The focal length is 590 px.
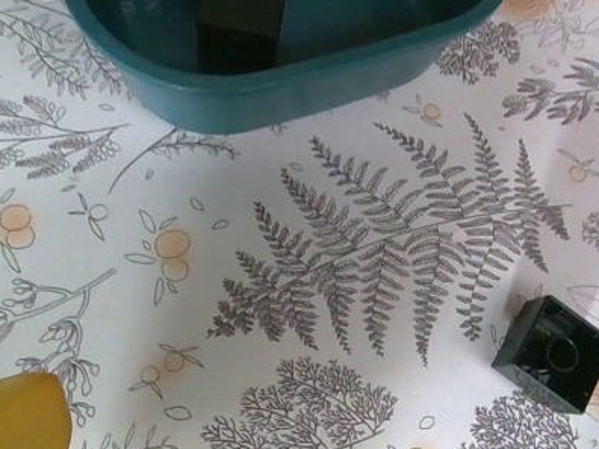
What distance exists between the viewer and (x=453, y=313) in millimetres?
236

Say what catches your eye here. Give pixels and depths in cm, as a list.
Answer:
- loose black lego (552, 353): 21.4 cm
- bench (86, 272): 22.4 cm

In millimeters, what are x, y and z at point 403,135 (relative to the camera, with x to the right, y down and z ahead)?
(46, -39, 254)

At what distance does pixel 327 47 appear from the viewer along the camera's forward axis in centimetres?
25.7

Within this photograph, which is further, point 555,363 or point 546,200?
point 546,200

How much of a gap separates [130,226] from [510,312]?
0.155 metres

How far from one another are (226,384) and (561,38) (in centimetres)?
22.6

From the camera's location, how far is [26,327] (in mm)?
217

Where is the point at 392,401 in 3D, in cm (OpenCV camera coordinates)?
(3.5, 6.6, 22.4)

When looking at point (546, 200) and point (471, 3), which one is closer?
point (471, 3)

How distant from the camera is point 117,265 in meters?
0.226

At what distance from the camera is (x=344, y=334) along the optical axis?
0.751 ft

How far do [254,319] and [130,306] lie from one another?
0.045 m

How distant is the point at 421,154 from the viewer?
253 millimetres

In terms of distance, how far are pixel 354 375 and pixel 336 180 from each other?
78 millimetres

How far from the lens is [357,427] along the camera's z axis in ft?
0.724

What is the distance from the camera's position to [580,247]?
250mm
